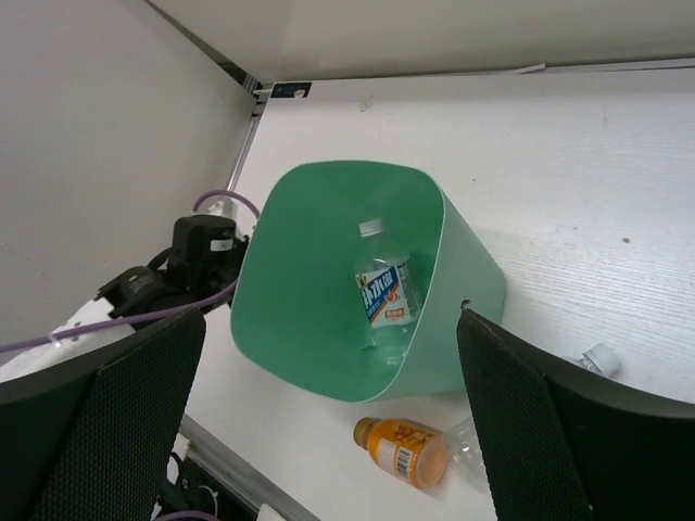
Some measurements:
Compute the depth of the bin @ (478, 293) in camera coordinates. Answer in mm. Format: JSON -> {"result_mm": 419}
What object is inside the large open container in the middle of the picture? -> It is a clear plastic bottle with a label.
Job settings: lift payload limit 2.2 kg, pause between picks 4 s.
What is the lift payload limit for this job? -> 2.2 kg
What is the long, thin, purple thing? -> It is a cable.
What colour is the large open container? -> Green
